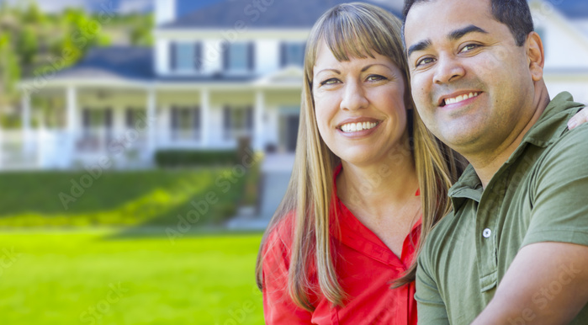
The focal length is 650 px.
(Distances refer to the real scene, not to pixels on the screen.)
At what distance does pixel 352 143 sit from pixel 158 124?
2502 cm

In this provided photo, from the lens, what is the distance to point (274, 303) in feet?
8.96

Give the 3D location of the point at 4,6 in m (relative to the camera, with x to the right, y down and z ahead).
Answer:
(-18.01, -9.71, 40.35)

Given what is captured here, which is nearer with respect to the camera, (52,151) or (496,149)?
(496,149)

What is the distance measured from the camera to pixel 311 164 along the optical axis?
9.26ft

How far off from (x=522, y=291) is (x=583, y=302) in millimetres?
149

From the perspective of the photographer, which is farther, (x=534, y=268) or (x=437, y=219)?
(x=437, y=219)

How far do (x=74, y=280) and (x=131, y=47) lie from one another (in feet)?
72.8

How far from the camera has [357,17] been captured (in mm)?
2572

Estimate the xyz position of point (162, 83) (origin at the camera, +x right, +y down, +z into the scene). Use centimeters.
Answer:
(-511, -306, 2533)

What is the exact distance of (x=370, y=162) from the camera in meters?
2.66

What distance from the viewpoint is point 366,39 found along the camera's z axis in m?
2.55

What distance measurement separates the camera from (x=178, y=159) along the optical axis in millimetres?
23321

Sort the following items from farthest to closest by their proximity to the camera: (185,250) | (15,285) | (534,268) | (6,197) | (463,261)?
(6,197) > (185,250) > (15,285) > (463,261) > (534,268)

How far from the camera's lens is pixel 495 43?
196 centimetres

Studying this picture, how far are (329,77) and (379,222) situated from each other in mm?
648

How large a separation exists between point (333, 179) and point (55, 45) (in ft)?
132

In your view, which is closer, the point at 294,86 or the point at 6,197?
the point at 6,197

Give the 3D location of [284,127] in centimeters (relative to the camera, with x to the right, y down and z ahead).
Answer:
(-37, -140, 2616)

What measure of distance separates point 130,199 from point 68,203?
1.72 m

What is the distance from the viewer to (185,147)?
2450cm

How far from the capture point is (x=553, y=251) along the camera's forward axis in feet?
4.99

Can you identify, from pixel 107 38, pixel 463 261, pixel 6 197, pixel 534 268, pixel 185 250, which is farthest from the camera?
pixel 107 38
